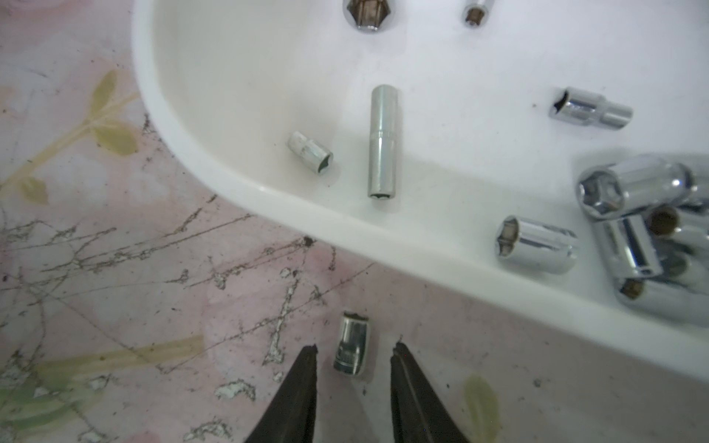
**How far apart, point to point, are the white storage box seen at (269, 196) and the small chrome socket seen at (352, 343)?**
About 72 mm.

